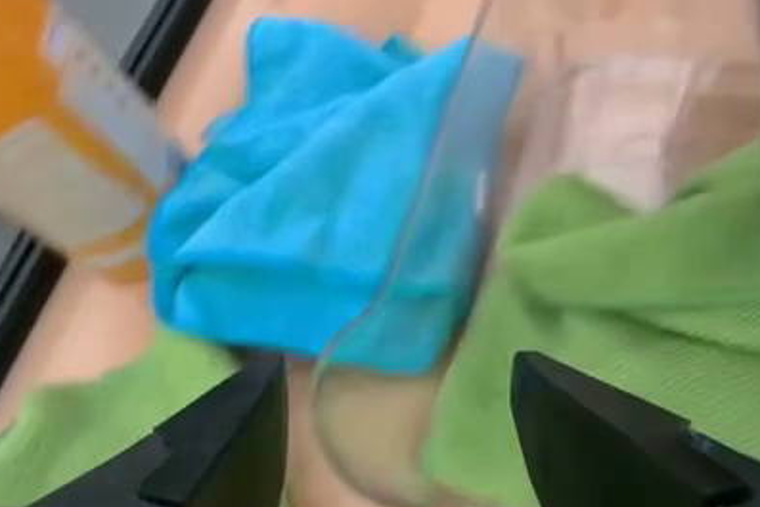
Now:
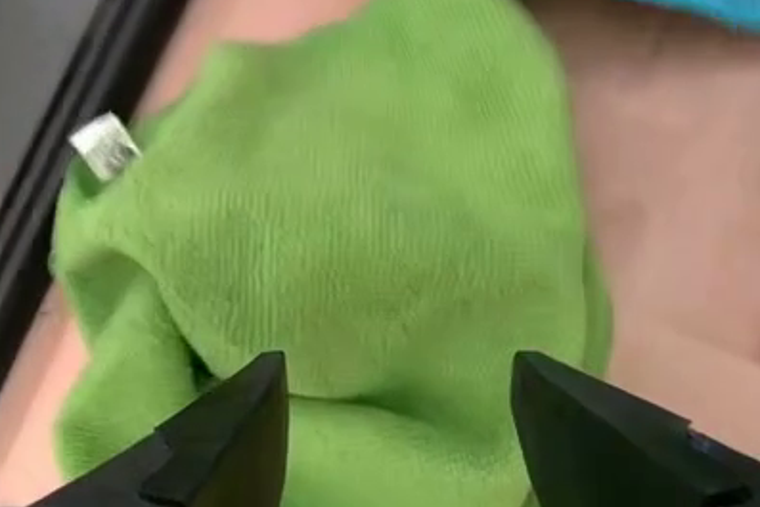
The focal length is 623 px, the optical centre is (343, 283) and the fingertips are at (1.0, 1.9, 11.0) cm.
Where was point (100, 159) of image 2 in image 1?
out of view
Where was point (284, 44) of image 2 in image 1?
[91, 381]
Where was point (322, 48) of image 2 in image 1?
[117, 386]
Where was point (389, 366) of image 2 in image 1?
out of view
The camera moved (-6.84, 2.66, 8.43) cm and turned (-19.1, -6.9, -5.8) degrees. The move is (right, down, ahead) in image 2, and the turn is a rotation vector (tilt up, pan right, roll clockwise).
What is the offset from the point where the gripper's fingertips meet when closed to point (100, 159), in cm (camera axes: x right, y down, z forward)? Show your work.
Same point in image 1: out of view, so can't triangulate
Depth ≈ 25.7 cm
Right of the camera = (x - centre x) * depth / focal length = (100 - 343) * 25.7 / 623 = -10.0 cm
Down from the camera = (y - centre y) * depth / focal length = (159 - 283) * 25.7 / 623 = -5.1 cm
From the fingertips = (right, down, depth) - fingertips = (-10.0, -5.1, 25.7) - (1.0, 1.9, 11.0) = (-11.0, -7.0, 14.7) cm
Between the fingers? no
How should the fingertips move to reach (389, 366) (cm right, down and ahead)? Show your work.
Same point in image 1: out of view, so can't triangulate
Depth ≈ 17.6 cm
Right of the camera = (x - centre x) * depth / focal length = (389 - 343) * 17.6 / 623 = 1.3 cm
Down from the camera = (y - centre y) * depth / focal length = (366 - 283) * 17.6 / 623 = 2.3 cm
From the fingertips = (right, down, depth) - fingertips = (1.3, 2.3, 17.6) - (1.0, 1.9, 11.0) = (0.3, 0.4, 6.6) cm
Between the fingers? no
